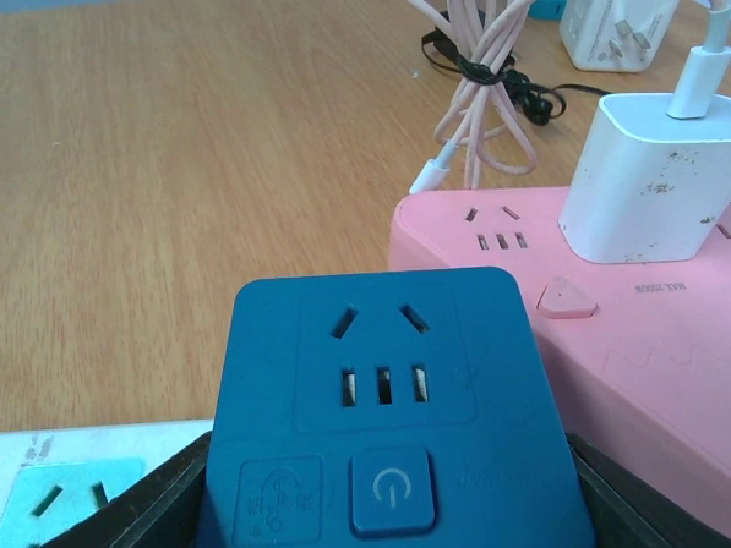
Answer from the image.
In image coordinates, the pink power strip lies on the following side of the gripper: right.
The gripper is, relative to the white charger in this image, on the left.
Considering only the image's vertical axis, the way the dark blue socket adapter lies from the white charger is down.
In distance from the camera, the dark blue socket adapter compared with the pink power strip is closer.
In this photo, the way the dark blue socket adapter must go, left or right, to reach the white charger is right.
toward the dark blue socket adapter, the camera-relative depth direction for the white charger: closer
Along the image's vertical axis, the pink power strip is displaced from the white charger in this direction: down.
